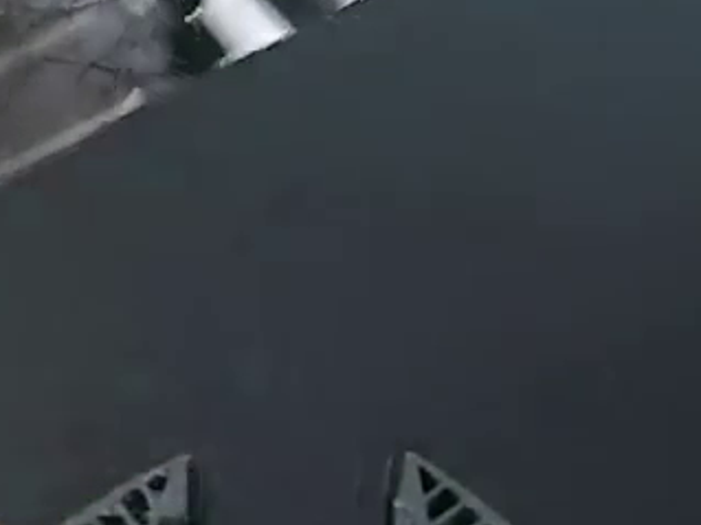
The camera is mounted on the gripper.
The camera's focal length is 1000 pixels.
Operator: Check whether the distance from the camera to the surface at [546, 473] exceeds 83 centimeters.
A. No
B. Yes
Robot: A
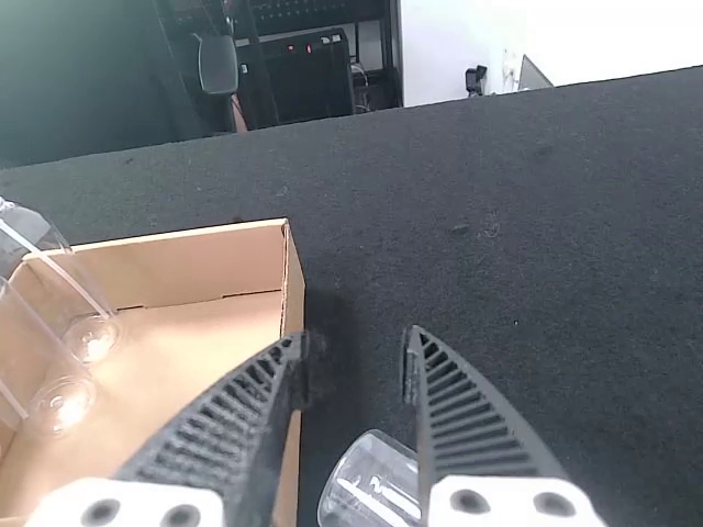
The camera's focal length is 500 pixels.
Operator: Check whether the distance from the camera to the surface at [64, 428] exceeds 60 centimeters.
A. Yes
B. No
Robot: B
